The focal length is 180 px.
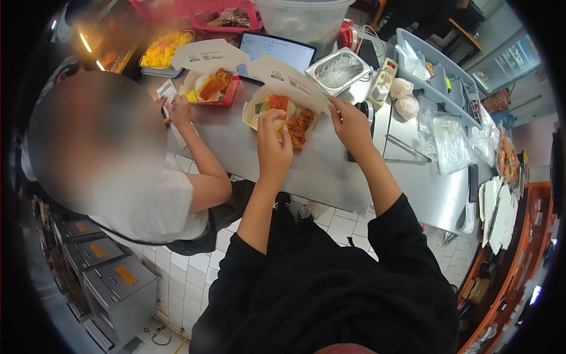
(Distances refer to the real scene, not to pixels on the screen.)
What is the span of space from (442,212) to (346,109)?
58.2 centimetres

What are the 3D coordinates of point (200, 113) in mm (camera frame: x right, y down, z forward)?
(-311, -213, 573)

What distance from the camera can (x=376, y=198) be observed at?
33.8 centimetres

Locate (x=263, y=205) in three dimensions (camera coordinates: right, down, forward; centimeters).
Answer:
(-4.5, 6.0, 33.9)

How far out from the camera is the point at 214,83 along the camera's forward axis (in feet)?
1.593

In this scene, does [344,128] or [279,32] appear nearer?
[344,128]

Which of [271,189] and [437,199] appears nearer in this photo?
[271,189]

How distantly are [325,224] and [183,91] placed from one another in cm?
124.6

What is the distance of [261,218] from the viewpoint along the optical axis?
340 millimetres

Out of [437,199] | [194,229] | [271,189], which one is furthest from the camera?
[437,199]

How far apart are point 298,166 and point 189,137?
1.213ft

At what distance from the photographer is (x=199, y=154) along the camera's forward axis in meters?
0.434

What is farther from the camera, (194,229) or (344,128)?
(194,229)

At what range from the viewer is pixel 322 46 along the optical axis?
0.464 metres

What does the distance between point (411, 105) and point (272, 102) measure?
17.78 inches

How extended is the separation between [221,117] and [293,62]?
0.976 ft

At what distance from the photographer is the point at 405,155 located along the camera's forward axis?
0.505m

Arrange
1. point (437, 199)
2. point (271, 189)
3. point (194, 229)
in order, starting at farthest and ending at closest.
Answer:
1. point (437, 199)
2. point (194, 229)
3. point (271, 189)

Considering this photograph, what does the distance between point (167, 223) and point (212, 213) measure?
25.9cm

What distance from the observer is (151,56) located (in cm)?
48.5

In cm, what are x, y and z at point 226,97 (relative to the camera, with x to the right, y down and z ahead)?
(-18.2, -22.7, 48.9)

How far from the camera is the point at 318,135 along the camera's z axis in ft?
1.855

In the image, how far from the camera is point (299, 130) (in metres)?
0.469
